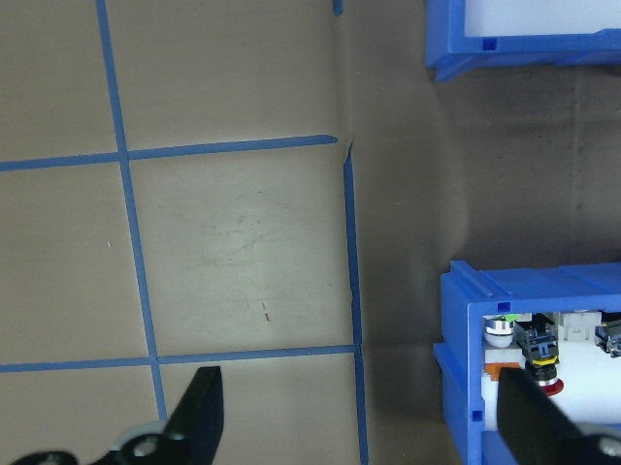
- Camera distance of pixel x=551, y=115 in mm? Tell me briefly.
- The scene depth at pixel x=551, y=115 is 459 mm.
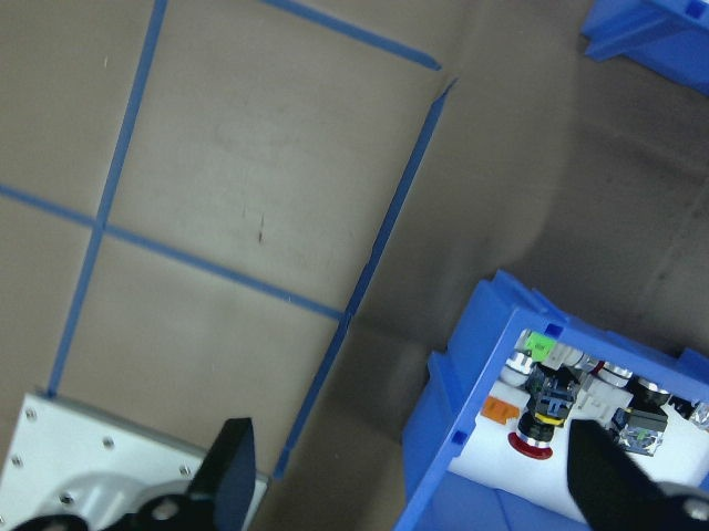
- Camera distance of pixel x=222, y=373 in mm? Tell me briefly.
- The scene depth at pixel x=222, y=373 is 490 mm.
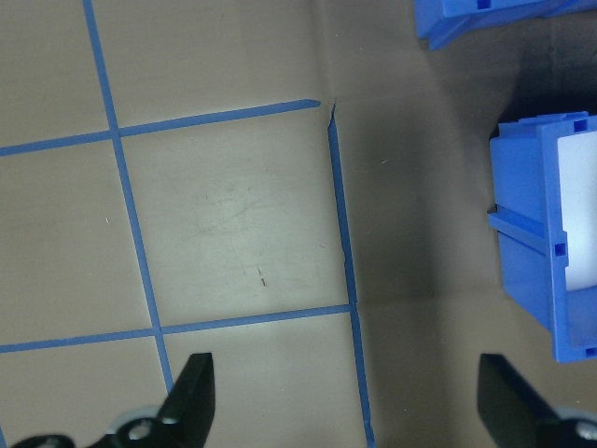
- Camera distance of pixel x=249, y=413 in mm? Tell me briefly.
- The scene depth at pixel x=249, y=413 is 540 mm.
